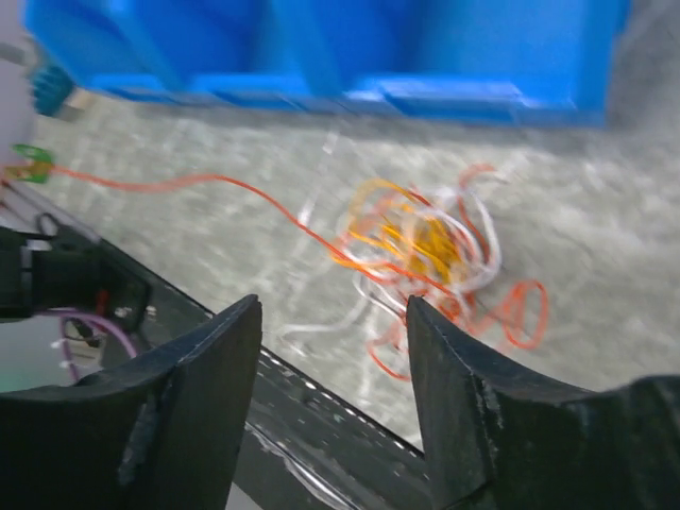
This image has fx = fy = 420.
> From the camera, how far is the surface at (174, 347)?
9.5 centimeters
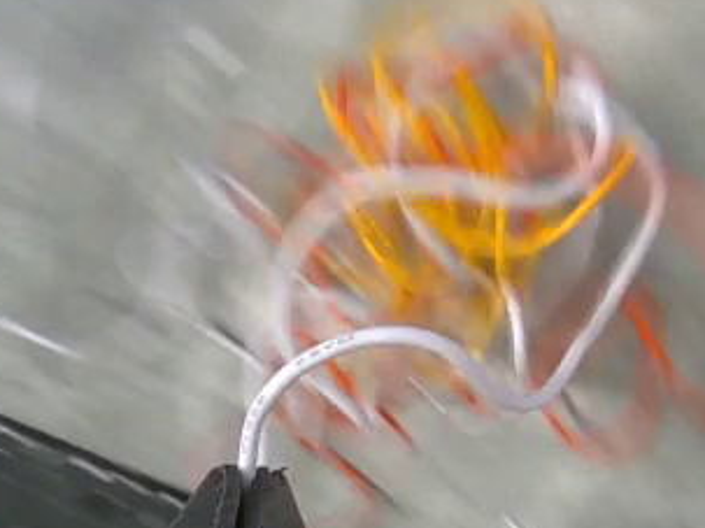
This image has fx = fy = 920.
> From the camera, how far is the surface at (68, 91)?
29.8 centimeters
